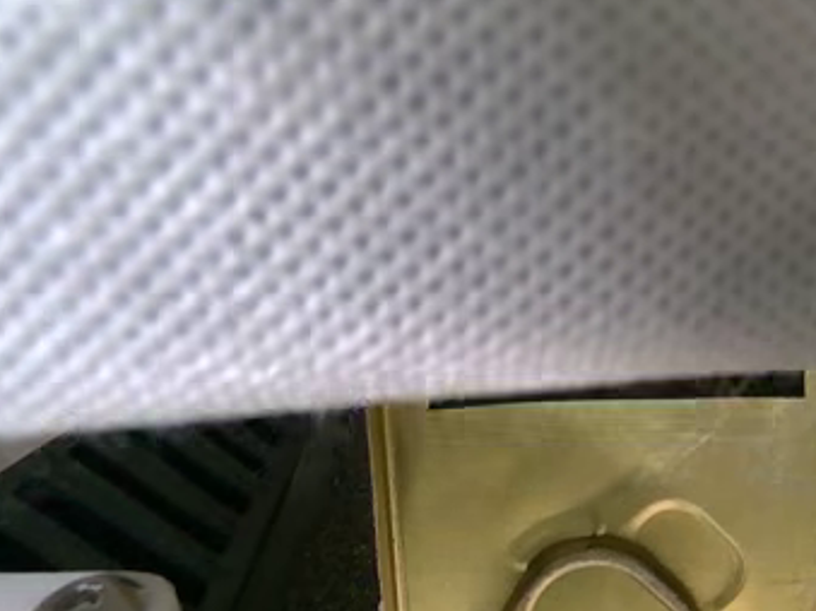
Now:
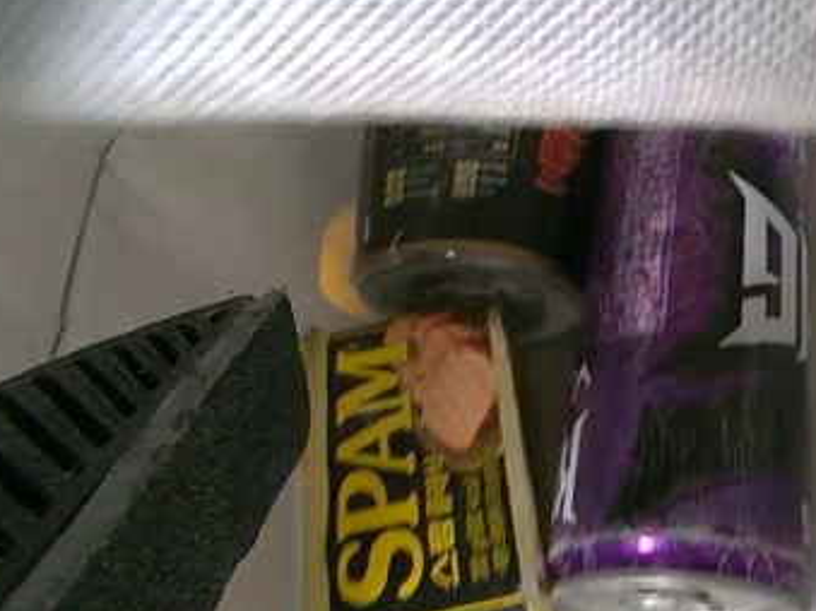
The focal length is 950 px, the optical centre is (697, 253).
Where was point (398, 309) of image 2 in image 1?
hidden
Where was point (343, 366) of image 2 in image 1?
hidden
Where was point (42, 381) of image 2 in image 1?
on the gripper
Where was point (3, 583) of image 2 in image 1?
on the gripper
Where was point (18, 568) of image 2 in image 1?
on the gripper
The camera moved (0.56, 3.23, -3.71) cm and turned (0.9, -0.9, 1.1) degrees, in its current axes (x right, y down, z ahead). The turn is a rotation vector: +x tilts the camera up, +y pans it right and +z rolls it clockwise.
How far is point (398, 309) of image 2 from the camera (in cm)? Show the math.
In image 1: hidden, so can't triangulate
Depth ≈ 23.7 cm
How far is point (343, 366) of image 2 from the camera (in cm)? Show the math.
In image 1: hidden, so can't triangulate
Depth ≈ 22.5 cm
